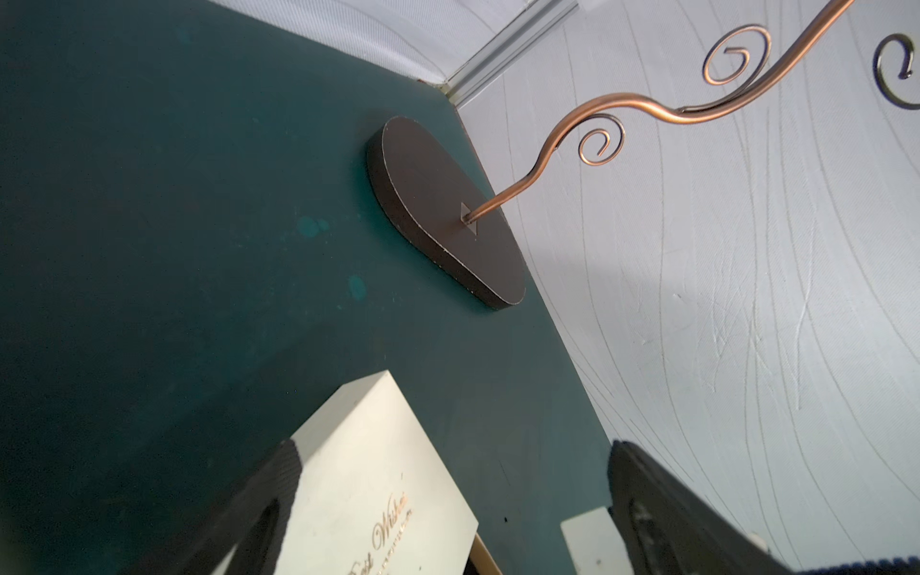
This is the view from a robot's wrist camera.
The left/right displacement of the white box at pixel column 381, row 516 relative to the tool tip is 3 cm left.
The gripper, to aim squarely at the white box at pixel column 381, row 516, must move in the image down.
